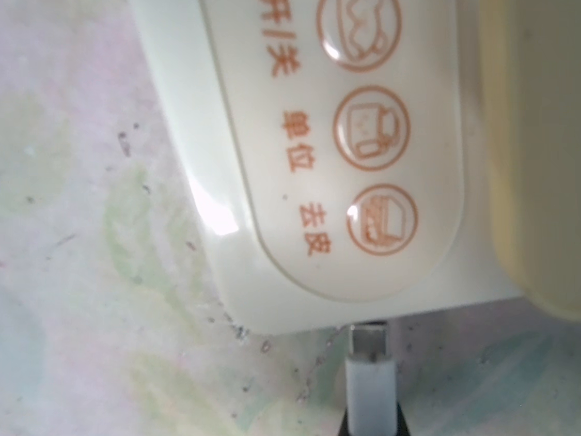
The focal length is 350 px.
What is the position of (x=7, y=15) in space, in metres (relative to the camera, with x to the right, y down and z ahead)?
(-0.051, -0.035, 0.078)

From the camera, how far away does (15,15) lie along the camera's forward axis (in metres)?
0.078

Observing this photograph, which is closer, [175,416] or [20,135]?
[20,135]

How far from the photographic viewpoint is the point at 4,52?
0.080 meters

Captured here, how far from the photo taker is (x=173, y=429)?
0.109 metres

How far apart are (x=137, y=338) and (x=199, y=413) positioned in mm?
27

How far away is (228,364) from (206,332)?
0.011 meters

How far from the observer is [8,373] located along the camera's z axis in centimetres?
10.8

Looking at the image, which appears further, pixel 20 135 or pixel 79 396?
pixel 79 396

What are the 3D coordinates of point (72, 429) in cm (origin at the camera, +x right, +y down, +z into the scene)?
(-5.9, 5.5, 11.3)

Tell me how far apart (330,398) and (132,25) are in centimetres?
9.5

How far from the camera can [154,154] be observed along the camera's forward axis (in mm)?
83

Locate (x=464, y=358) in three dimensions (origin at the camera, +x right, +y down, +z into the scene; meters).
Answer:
(0.048, 0.037, 0.089)

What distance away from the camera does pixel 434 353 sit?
0.090 meters

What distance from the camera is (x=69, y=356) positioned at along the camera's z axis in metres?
0.105

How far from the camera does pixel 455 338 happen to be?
88mm

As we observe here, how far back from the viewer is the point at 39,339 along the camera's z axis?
0.104 metres

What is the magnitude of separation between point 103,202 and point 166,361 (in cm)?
4.2

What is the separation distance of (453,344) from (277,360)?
0.158 feet
